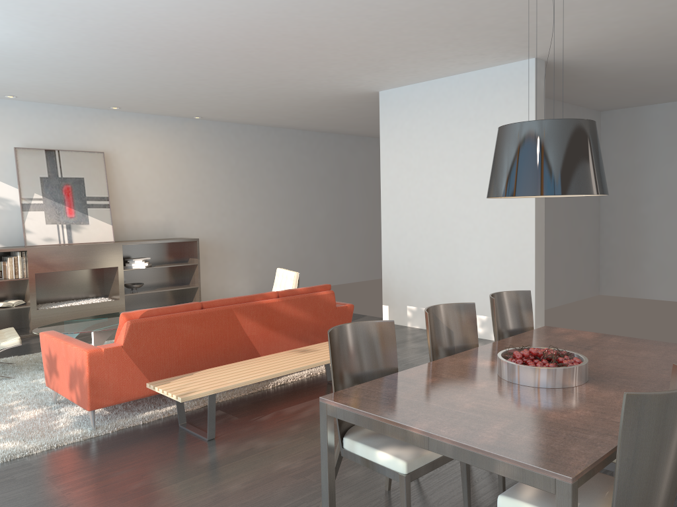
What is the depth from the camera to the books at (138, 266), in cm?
876.7
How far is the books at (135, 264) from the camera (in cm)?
876.5
